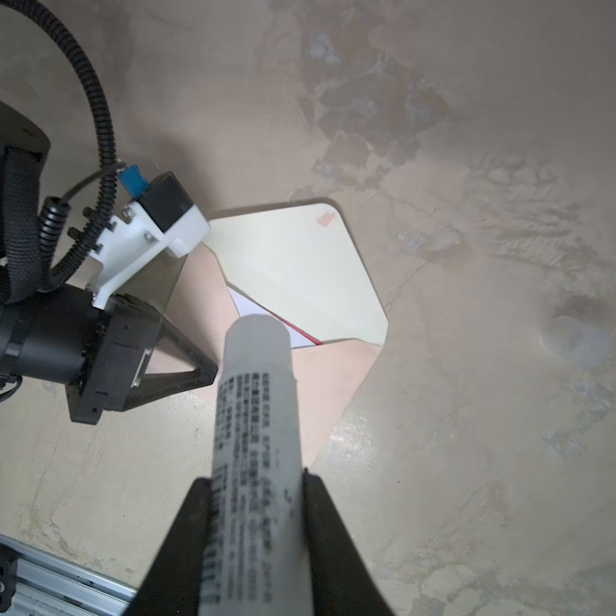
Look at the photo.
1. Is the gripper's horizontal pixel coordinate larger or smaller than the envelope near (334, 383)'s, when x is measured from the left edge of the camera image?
smaller
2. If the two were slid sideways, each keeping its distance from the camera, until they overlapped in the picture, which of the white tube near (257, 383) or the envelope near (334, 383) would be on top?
the white tube
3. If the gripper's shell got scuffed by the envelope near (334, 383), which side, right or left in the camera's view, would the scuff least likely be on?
left
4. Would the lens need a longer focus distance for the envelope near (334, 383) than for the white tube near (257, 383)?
yes
